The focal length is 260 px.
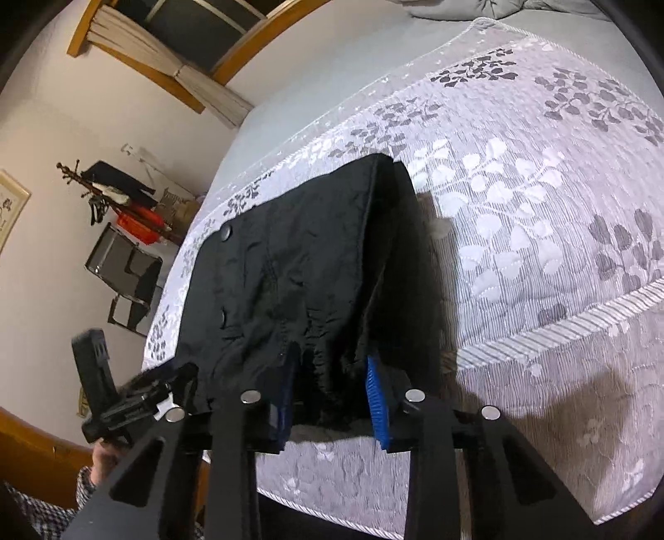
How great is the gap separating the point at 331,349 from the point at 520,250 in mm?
155

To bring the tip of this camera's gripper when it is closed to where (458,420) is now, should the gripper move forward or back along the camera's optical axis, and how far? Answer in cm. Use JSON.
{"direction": "back", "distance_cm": 6.3}

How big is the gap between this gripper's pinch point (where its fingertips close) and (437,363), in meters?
0.079

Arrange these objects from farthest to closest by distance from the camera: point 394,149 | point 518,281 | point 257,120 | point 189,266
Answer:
point 257,120
point 189,266
point 394,149
point 518,281

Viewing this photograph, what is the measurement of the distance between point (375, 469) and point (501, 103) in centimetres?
41.1

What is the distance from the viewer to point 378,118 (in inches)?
14.69

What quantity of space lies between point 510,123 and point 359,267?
0.834 feet

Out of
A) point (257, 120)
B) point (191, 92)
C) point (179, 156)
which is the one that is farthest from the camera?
point (179, 156)

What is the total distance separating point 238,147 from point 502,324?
1.214 meters

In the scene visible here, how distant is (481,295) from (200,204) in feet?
9.205

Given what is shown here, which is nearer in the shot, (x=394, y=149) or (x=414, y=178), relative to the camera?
(x=414, y=178)

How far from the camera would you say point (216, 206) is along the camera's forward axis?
2.453ft

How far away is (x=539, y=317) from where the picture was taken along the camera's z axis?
0.426 feet

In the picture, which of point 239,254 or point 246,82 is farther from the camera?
point 246,82

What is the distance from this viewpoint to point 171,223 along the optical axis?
6.735 feet

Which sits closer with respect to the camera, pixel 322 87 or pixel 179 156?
pixel 322 87

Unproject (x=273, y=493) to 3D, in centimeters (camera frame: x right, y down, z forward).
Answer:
(-6.2, 22.6, 19.6)

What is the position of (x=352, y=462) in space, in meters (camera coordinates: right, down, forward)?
(0.017, 0.148, 0.168)

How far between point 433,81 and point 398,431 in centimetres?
50.4

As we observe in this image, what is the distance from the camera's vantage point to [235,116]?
169.3 centimetres

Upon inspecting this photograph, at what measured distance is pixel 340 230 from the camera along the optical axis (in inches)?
5.94

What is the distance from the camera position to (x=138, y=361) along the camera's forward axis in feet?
5.510

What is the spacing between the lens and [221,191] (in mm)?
795

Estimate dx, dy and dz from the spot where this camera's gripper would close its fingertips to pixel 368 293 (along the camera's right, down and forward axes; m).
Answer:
(0.018, -0.031, 0.001)

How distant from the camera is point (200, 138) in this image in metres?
1.926

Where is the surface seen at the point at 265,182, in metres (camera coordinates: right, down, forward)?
(-0.156, -0.234, 0.552)

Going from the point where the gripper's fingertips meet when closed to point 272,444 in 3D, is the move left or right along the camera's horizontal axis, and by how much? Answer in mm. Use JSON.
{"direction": "left", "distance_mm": 19}
